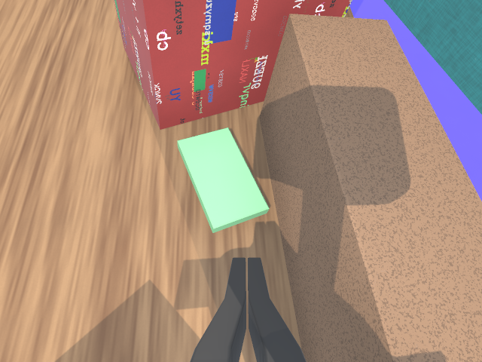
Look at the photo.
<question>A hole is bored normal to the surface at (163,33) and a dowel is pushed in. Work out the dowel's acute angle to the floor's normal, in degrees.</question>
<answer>90 degrees</answer>
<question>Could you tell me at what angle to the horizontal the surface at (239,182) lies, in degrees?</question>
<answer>0 degrees</answer>
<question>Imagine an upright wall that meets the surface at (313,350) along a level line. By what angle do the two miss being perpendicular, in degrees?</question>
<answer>90 degrees</answer>
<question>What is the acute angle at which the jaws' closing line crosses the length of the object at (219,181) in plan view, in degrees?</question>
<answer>66 degrees</answer>
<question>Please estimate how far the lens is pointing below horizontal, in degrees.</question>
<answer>60 degrees</answer>
